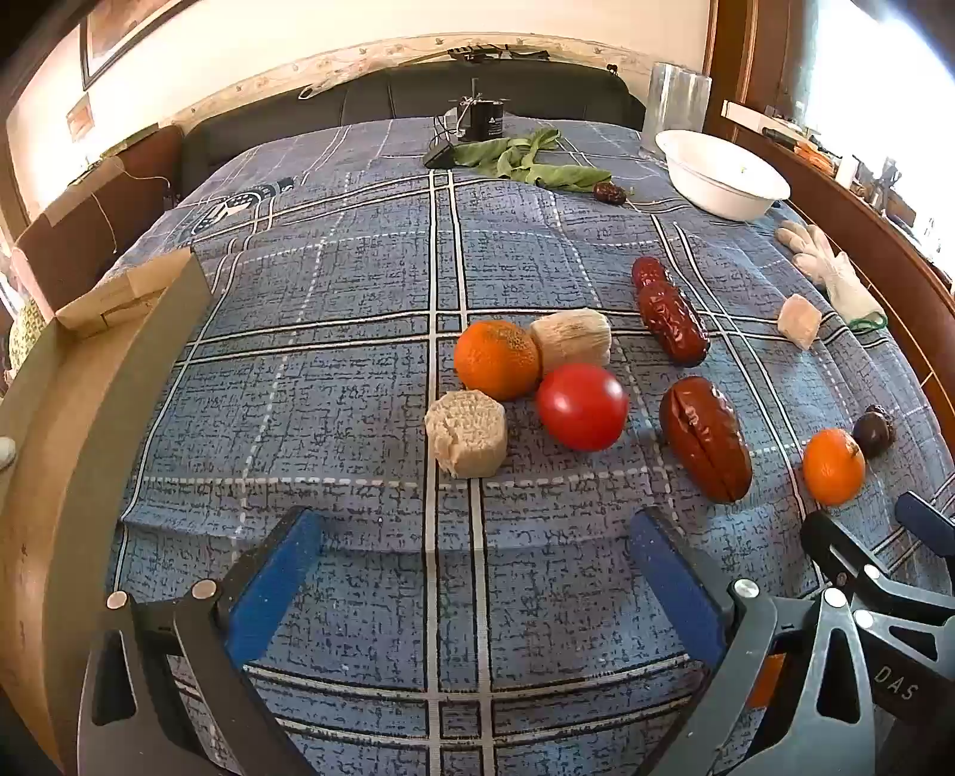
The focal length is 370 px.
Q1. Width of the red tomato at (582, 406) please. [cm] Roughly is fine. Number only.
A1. 3

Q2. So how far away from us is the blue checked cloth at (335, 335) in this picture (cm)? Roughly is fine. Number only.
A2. 16

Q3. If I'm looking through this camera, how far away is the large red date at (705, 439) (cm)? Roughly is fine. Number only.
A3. 10

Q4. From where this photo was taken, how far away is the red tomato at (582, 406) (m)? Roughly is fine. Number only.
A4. 0.11

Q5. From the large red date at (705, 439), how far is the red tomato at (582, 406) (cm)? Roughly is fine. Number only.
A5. 4

